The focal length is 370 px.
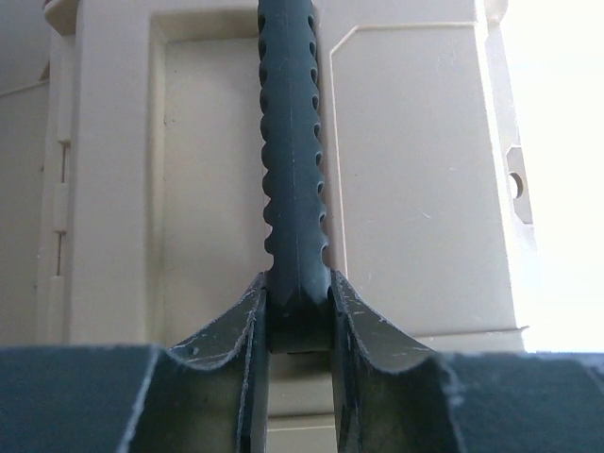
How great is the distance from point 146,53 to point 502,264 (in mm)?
184

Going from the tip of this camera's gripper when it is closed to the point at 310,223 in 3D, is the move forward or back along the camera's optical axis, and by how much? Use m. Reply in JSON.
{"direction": "back", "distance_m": 0.023}

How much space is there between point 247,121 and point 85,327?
11.6 cm

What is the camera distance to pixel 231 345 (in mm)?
74

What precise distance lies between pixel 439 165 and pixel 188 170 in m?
0.116

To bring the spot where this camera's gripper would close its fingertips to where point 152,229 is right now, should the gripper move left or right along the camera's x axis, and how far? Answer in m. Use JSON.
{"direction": "left", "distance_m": 0.068}

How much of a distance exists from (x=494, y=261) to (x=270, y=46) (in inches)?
4.80

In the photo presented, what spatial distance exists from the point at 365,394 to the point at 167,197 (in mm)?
146

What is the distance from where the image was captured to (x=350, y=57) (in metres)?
0.162

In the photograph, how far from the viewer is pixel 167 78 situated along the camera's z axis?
182mm

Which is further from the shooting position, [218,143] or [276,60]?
[218,143]

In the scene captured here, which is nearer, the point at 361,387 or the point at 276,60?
the point at 361,387

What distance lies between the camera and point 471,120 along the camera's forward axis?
0.509 ft

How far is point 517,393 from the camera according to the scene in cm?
3.0

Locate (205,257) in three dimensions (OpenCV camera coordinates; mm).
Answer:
(-49, 14, 175)

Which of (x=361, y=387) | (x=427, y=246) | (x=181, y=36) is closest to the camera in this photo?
(x=361, y=387)

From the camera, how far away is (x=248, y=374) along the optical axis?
2.94 inches

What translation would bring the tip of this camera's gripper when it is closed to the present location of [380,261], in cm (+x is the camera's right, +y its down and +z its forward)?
(3.2, -0.6, 0.2)

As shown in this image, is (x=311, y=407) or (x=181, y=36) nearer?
(x=311, y=407)

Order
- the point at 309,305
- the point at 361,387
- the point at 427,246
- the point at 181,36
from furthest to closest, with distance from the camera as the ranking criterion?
1. the point at 181,36
2. the point at 427,246
3. the point at 309,305
4. the point at 361,387

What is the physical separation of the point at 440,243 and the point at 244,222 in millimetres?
89

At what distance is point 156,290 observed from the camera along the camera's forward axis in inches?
6.50

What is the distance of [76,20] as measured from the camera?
17.4 cm

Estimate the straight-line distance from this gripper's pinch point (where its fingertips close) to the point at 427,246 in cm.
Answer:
5.2

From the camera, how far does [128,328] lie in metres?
0.154

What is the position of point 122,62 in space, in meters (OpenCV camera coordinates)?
(-0.086, -0.077, 0.170)

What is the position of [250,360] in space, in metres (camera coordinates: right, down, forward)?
(-0.012, 0.028, 0.078)
